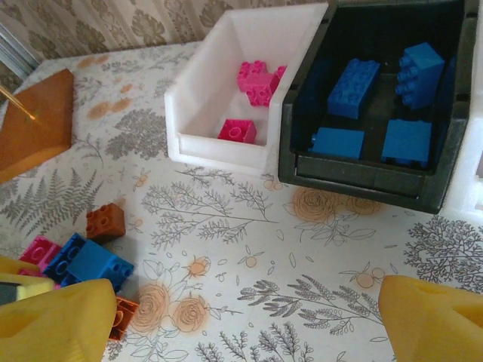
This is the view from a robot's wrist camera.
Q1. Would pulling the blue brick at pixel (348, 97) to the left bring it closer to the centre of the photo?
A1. Yes.

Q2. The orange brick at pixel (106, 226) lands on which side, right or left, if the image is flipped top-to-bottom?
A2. Left.

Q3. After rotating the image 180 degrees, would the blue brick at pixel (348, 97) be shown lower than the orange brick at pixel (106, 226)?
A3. Yes.

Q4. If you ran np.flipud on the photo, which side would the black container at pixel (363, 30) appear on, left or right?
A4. Right.

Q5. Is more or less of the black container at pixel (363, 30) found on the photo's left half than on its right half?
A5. Less.

